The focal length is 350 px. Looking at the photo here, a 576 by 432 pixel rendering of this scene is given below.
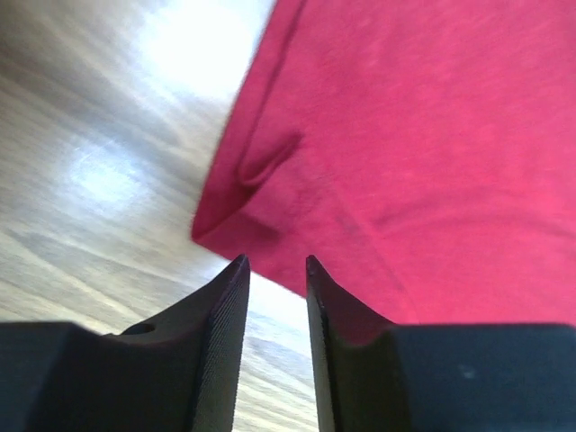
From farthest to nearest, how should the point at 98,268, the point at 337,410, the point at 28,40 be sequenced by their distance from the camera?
the point at 98,268
the point at 28,40
the point at 337,410

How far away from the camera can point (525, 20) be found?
0.565 ft

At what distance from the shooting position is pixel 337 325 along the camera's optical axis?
78 millimetres

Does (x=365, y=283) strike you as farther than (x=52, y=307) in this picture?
Yes

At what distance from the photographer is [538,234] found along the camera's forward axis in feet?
0.71

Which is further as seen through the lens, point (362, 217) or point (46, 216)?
point (362, 217)

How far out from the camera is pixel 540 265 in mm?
225

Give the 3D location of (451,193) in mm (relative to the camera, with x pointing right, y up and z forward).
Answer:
(89, 15, 193)

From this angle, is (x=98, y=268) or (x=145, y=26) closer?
(x=145, y=26)

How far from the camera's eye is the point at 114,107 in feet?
0.47

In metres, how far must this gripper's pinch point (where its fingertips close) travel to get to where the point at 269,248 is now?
0.03

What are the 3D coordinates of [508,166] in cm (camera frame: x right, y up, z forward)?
(12.2, 3.0, 19.6)

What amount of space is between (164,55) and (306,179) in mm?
81

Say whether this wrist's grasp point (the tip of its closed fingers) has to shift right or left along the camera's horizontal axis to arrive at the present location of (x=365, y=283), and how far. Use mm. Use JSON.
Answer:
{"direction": "right", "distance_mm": 49}

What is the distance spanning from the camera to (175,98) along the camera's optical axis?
0.15 meters

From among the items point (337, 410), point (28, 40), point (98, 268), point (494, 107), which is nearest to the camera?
point (337, 410)

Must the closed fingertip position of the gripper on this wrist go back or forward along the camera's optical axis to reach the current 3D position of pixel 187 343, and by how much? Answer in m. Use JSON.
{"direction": "back", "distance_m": 0.084}

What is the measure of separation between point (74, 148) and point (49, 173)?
0.01 metres

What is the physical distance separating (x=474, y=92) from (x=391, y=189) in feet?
0.21

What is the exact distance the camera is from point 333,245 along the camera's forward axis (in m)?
0.19

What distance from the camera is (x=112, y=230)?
0.520 ft

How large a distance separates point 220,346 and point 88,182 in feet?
0.34

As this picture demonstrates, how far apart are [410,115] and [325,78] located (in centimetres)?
4.8

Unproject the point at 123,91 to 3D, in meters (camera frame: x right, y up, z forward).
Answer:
(-0.068, 0.053, 0.143)

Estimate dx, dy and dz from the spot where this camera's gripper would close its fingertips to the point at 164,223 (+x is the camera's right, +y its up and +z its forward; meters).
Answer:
(-0.052, 0.017, 0.014)

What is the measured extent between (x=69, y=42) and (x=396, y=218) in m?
0.17

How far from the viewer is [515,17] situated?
0.560ft
